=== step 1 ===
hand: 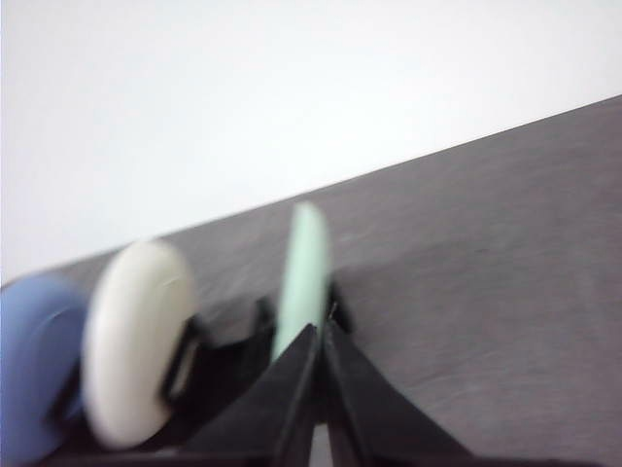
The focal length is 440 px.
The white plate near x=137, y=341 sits 375 millimeters from the camera.
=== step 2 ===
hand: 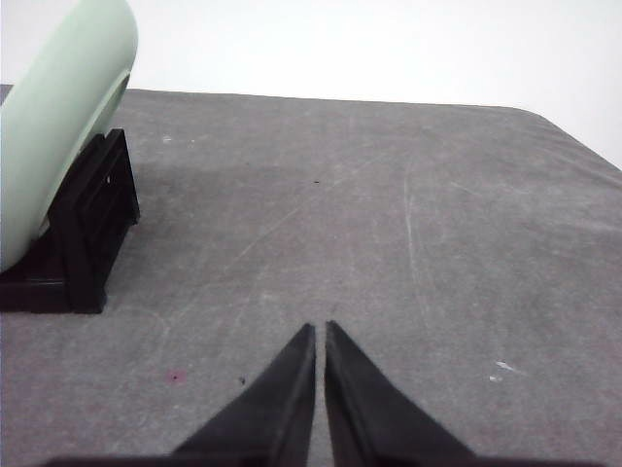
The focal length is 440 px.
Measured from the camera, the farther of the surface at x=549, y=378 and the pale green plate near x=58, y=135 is the surface at x=549, y=378.
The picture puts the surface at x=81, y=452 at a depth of 207 millimeters.
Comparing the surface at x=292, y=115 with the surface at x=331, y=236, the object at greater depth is the surface at x=292, y=115.
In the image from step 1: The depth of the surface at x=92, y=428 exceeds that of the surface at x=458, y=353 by 97 millimeters.
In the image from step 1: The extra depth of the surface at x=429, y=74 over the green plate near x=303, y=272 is 359 millimeters.
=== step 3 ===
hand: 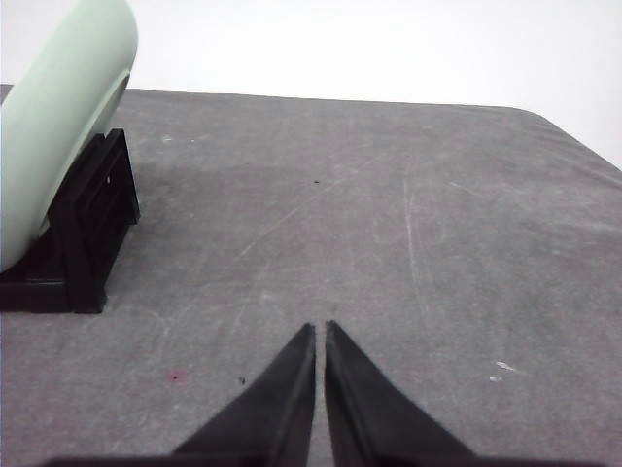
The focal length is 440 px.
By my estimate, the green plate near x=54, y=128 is 203 millimeters from the camera.
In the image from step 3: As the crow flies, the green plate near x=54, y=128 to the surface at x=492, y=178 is 425 millimeters.
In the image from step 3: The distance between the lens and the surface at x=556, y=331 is 296 millimeters.
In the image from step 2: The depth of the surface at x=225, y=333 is 274 millimeters.
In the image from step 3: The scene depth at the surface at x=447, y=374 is 259 millimeters.
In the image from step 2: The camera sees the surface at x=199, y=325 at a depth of 278 millimeters.
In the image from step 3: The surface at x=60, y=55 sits 199 millimeters from the camera.
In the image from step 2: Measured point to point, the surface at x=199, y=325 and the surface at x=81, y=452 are 91 millimeters apart.
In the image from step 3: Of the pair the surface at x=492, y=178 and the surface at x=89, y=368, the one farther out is the surface at x=492, y=178.
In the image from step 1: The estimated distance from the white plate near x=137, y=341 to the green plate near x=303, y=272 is 165 millimeters.
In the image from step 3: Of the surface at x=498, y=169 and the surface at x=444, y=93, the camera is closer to the surface at x=498, y=169.
